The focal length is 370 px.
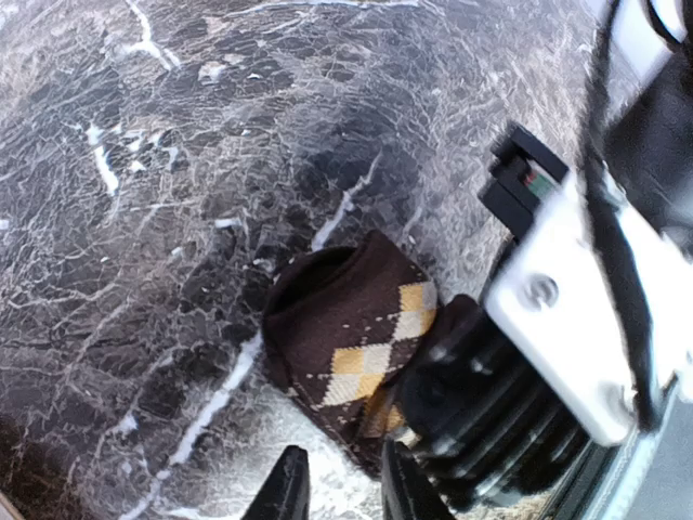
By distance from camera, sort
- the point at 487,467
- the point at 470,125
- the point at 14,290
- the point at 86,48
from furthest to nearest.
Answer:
the point at 470,125 → the point at 86,48 → the point at 14,290 → the point at 487,467

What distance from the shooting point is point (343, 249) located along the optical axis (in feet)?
0.525

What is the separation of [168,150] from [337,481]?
0.548 ft

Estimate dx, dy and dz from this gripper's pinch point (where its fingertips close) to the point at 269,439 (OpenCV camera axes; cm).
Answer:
(-3.1, 2.2, 5.1)

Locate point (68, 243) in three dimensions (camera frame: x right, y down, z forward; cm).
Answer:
(-11.3, -0.8, 12.8)

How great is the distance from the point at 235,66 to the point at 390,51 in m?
0.100

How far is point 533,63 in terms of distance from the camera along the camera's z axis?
271 mm

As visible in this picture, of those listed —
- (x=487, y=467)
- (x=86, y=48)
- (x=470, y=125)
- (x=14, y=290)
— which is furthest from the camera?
(x=470, y=125)

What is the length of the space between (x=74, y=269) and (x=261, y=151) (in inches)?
3.91

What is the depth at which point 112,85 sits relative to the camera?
146 mm

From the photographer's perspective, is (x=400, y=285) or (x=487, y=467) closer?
(x=487, y=467)

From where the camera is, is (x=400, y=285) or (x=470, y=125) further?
(x=470, y=125)

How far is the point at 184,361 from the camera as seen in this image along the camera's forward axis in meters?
0.137

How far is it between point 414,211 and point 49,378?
7.41 inches

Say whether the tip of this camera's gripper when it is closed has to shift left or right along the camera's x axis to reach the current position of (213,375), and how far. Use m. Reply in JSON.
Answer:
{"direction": "left", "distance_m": 0.052}

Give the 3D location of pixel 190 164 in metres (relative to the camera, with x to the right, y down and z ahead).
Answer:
(-0.066, -0.043, 0.153)

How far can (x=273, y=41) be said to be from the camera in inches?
7.14

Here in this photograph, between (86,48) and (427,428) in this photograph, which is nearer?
(427,428)

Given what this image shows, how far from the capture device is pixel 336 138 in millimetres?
181

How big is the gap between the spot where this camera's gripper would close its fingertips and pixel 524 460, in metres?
0.055

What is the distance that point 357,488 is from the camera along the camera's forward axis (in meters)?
0.149

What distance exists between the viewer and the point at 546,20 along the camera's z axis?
1.027 ft

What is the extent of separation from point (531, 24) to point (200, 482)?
454 millimetres

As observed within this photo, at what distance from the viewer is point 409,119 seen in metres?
0.201

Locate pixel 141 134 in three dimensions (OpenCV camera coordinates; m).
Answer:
(-0.090, -0.058, 0.148)

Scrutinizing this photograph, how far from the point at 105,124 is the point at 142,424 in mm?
134

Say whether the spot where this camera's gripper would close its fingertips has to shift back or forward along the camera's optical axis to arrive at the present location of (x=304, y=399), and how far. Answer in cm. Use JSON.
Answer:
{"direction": "forward", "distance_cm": 4.8}
